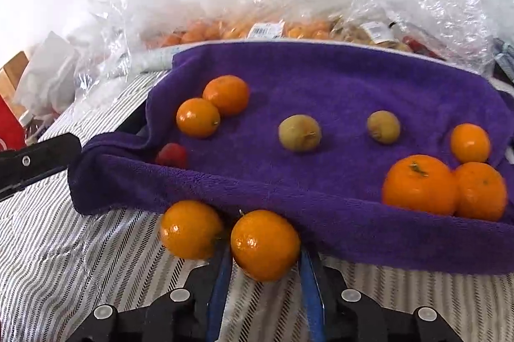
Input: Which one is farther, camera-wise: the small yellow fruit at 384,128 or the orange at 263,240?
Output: small yellow fruit
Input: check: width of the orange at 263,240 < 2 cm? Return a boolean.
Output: false
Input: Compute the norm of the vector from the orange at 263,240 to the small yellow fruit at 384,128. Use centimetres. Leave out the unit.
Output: 12.2
